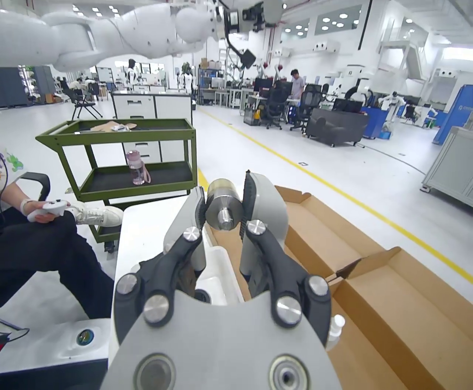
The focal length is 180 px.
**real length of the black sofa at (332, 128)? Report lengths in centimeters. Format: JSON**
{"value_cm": 101.9}

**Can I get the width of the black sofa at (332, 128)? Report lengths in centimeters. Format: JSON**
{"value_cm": 59.8}

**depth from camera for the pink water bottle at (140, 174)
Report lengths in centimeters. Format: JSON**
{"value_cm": 110.9}

